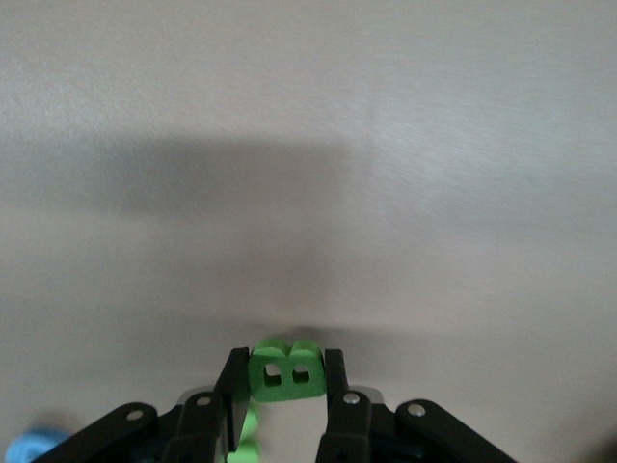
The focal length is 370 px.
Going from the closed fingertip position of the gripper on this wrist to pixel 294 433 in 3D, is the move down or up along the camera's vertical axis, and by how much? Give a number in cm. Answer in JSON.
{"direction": "down", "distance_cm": 4.0}

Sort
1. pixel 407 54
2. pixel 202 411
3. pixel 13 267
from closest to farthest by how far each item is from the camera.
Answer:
pixel 202 411
pixel 407 54
pixel 13 267

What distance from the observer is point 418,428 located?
0.100 metres

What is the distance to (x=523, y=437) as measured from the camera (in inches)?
7.21

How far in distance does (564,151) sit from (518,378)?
0.106 metres

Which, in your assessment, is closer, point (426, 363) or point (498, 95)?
point (498, 95)

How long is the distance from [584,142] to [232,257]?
15.8cm

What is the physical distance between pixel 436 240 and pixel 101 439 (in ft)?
0.455

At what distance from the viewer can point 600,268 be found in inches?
6.53

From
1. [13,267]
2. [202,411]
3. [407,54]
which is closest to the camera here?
[202,411]

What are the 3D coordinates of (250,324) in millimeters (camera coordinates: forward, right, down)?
(173, -28, 42)

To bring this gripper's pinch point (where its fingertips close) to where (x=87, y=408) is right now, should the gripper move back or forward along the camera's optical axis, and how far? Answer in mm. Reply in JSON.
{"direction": "forward", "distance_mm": 19}

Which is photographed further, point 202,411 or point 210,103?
point 210,103

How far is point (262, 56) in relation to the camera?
0.493ft

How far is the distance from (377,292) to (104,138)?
0.136 m

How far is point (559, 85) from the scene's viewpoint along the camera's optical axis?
0.150m

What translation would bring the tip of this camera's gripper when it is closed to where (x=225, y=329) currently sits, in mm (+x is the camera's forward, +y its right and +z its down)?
(10, -29, -15)

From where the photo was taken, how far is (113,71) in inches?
5.99

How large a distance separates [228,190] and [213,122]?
29 mm

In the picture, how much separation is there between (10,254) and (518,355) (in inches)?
9.44

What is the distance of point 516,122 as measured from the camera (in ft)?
0.504

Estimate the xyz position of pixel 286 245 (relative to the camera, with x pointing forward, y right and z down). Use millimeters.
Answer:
(166, -11, 6)

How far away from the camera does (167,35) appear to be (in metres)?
0.149

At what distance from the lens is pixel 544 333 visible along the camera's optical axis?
172mm

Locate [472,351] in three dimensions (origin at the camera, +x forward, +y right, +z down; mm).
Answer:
(174, 76, 56)

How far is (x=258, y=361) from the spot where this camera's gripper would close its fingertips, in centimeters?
2.3
